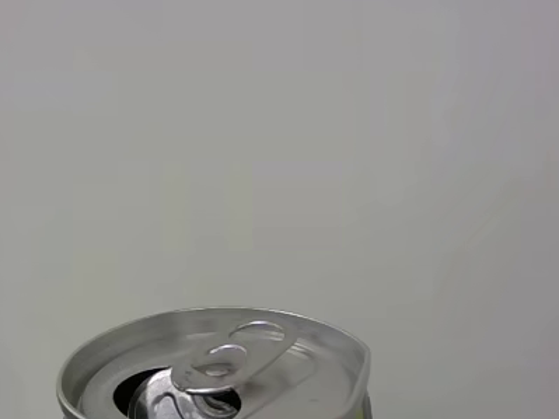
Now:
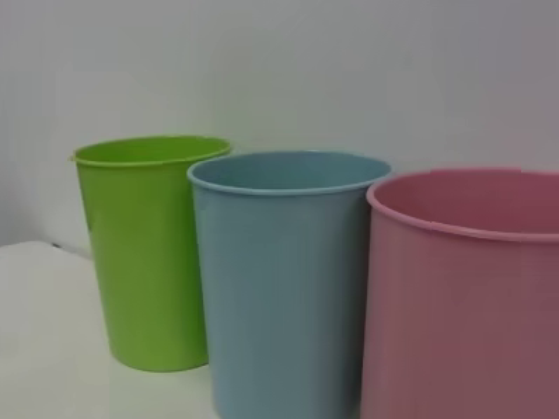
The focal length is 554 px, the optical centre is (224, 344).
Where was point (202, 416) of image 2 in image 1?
out of view
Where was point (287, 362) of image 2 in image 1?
out of view
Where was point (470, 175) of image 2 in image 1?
out of view
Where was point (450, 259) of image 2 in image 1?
out of view
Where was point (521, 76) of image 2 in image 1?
out of view
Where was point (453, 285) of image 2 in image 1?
out of view
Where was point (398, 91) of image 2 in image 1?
out of view
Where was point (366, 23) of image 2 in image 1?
[407, 366]
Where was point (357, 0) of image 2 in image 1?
[388, 338]
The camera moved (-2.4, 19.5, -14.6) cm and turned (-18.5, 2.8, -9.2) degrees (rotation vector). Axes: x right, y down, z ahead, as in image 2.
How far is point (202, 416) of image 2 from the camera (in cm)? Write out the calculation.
In image 1: out of view, so can't triangulate
Estimated depth ≈ 52.5 cm
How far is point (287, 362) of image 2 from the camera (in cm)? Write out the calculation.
In image 1: out of view, so can't triangulate
Estimated depth ≈ 44.0 cm
